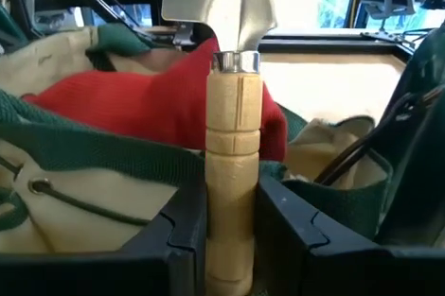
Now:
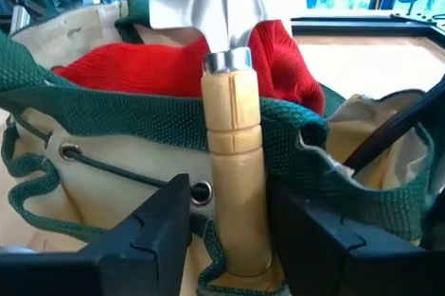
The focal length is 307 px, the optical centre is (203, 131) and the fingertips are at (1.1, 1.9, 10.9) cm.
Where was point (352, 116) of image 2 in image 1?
[313, 140]
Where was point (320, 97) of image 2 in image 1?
[282, 123]
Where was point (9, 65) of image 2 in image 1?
out of view
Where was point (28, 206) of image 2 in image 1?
out of view
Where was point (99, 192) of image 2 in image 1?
[68, 225]
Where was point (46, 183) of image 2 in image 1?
[13, 218]
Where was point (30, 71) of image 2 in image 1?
[2, 108]
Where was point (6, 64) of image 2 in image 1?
out of view
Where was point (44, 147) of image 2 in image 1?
[12, 179]
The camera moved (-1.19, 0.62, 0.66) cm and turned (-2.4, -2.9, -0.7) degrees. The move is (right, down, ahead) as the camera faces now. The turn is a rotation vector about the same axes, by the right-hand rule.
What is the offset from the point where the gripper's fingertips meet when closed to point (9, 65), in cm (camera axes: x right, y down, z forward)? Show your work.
In image 1: out of view, so can't triangulate
Depth by eye ≈ 11.1 cm
Right of the camera = (x − centre x) × depth / focal length = (9 − 203) × 11.1 / 307 = -7.0 cm
Down from the camera = (y − centre y) × depth / focal length = (65 − 131) × 11.1 / 307 = -2.4 cm
From the fingertips = (right, down, depth) − fingertips = (-7.0, -2.4, 11.1) − (1.1, 1.9, 10.9) = (-8.1, -4.3, 0.2) cm
Between the fingers? no
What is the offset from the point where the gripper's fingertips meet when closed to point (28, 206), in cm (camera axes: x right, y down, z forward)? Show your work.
In image 1: out of view, so can't triangulate
Depth by eye ≈ 12.9 cm
Right of the camera = (x − centre x) × depth / focal length = (28 − 203) × 12.9 / 307 = -7.4 cm
Down from the camera = (y − centre y) × depth / focal length = (206 − 131) × 12.9 / 307 = 3.2 cm
From the fingertips = (right, down, depth) − fingertips = (-7.4, 3.2, 12.9) − (1.1, 1.9, 10.9) = (-8.5, 1.3, 2.0) cm
Between the fingers? no
